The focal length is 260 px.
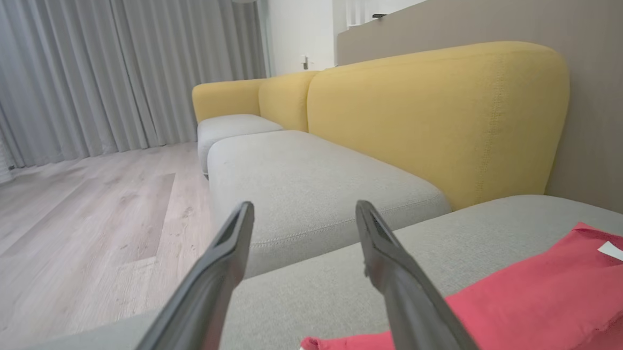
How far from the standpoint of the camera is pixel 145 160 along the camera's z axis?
2.504 meters

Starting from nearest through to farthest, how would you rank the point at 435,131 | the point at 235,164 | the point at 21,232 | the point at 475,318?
1. the point at 475,318
2. the point at 435,131
3. the point at 235,164
4. the point at 21,232

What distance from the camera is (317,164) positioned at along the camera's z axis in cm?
79.7

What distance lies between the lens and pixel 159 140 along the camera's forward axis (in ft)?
10.299

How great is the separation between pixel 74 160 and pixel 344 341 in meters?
3.696

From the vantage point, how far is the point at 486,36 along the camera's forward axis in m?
0.872

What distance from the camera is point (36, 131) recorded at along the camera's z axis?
2.600 meters

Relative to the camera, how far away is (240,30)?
318.2 cm

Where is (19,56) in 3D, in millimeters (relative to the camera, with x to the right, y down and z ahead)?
(-2922, -1195, 2410)

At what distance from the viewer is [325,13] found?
69.41 inches

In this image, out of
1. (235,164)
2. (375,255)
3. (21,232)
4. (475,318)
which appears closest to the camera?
(375,255)

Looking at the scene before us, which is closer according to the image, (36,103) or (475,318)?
(475,318)

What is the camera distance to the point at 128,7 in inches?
106.29

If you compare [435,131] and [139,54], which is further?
[139,54]

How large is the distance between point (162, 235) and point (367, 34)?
1.453 metres

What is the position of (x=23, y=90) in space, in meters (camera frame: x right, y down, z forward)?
(-2.946, -0.877, 2.483)

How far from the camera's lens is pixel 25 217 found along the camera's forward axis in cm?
142.2

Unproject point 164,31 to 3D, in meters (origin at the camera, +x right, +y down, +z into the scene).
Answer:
(-1.639, -1.599, 2.883)

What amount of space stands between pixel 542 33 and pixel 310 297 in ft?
3.098

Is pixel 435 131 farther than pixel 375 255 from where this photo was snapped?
Yes

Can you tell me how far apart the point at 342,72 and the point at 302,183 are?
0.730m

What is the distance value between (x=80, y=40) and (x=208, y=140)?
7.846ft

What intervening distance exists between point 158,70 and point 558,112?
11.348 ft
